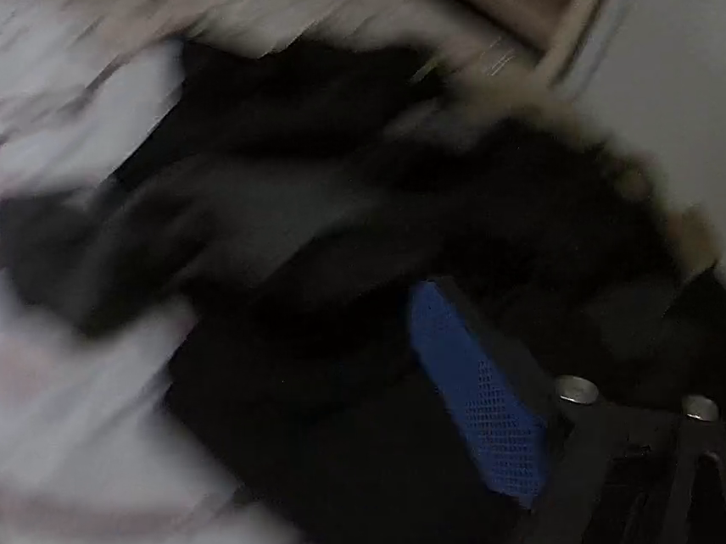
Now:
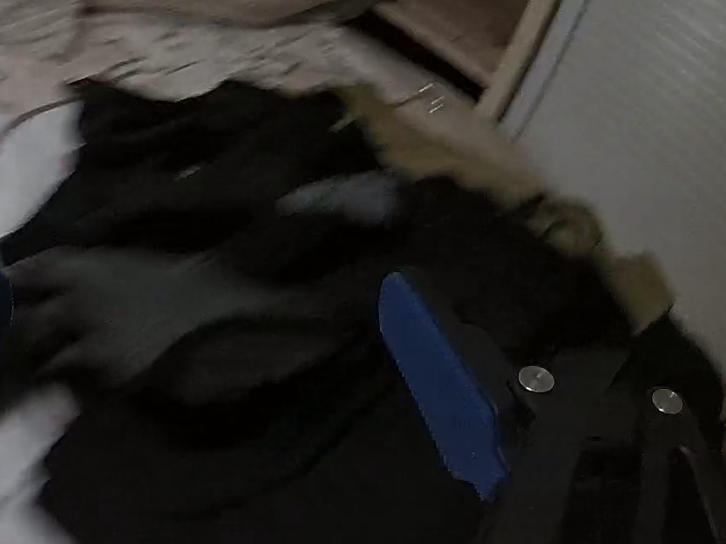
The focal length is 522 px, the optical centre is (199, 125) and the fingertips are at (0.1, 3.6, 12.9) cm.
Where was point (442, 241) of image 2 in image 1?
[517, 175]
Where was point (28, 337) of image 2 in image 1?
[152, 255]
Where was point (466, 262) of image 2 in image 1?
[540, 193]
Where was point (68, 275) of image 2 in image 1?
[199, 189]
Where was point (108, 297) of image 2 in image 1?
[239, 208]
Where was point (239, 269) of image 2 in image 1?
[361, 178]
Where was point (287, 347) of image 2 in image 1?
[393, 257]
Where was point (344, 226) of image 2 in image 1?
[437, 153]
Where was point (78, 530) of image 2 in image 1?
[200, 430]
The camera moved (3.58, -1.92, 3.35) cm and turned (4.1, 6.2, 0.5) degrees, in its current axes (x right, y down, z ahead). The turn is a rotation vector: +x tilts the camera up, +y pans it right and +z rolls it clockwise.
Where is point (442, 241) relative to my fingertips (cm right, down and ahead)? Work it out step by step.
In image 1: (517, 175)
Lens distortion: too large to triangulate
Depth: about 29.7 cm
Right of the camera: about 15.3 cm
Down from the camera: about 7.3 cm
Offset = (right, down, depth) - fingertips = (15.3, 7.3, 29.7) - (0.1, 3.6, 12.9) = (15.2, 3.7, 16.8) cm
Is that point where the fingertips would close? no
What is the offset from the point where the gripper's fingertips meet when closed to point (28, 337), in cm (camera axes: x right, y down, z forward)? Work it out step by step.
In image 1: (152, 255)
Lens distortion: too large to triangulate
Depth: about 27.0 cm
Right of the camera: about -9.8 cm
Down from the camera: about 12.2 cm
Offset = (right, down, depth) - fingertips = (-9.8, 12.2, 27.0) - (0.1, 3.6, 12.9) = (-9.9, 8.6, 14.1) cm
Is that point where the fingertips would close? no
